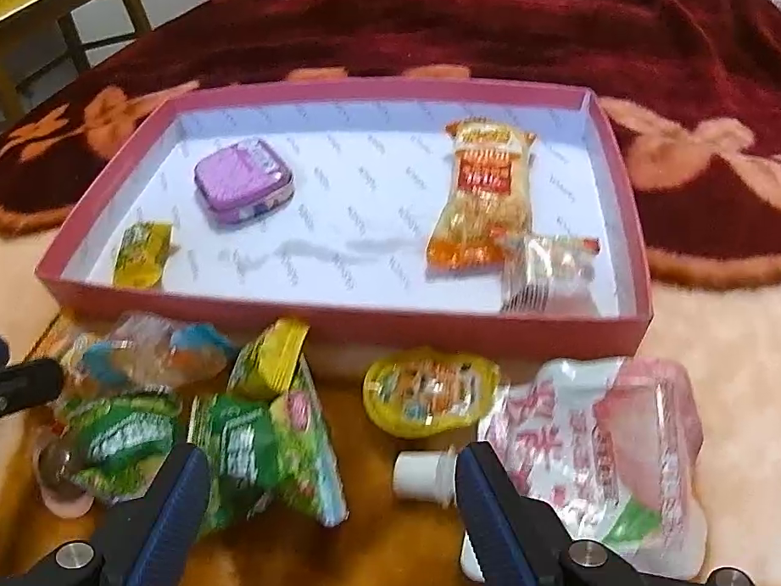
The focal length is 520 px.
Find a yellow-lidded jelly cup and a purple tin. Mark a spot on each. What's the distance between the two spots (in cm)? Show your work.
Yellow-lidded jelly cup: at (432, 397), depth ≈ 17.8 cm
Purple tin: at (243, 188), depth ≈ 26.3 cm
Offset in the image plane ≈ 12.5 cm
Depth offset = 26.3 - 17.8 = 8.5 cm
Total distance = sqrt(offset in the image plane^2 + depth offset^2) = sqrt(12.5^2 + 8.5^2) = 15.1 cm
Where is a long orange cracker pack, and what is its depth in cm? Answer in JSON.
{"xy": [482, 198], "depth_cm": 22.6}
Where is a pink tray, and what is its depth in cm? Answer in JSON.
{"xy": [350, 333], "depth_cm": 19.8}
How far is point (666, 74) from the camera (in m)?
0.360
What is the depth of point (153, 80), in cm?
45.0
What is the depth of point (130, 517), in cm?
8.4
